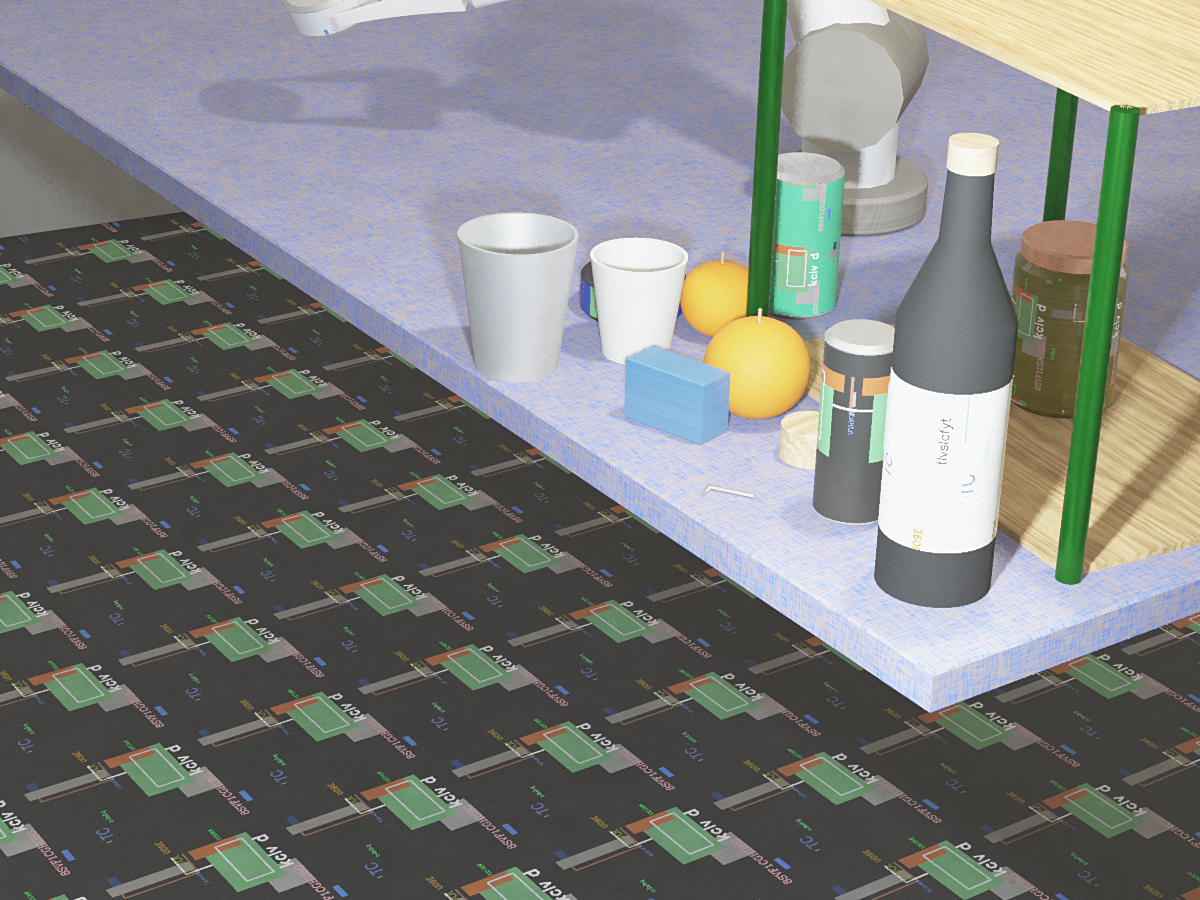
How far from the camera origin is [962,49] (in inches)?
107.96

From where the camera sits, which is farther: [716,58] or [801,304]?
[716,58]

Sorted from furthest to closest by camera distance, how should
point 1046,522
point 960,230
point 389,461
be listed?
point 389,461, point 1046,522, point 960,230

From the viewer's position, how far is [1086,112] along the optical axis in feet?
8.388

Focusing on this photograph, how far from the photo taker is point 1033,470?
1800 millimetres

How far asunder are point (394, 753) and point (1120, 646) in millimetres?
947

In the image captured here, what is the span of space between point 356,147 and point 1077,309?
82.7 centimetres

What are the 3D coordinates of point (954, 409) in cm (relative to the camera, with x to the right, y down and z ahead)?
(21.9, -2.5, 156.7)

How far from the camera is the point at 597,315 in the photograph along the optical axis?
2029 mm

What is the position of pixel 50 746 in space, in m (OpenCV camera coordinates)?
(-0.639, 0.345, 2.957)

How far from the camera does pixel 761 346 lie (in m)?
1.837

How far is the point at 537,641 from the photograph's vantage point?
10.517 ft

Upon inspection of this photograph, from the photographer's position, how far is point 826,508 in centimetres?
172.4

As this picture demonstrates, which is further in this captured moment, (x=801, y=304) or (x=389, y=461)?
(x=389, y=461)

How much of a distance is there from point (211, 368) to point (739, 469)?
224.9cm

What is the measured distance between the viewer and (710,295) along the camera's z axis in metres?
1.979

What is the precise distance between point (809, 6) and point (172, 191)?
0.607 metres
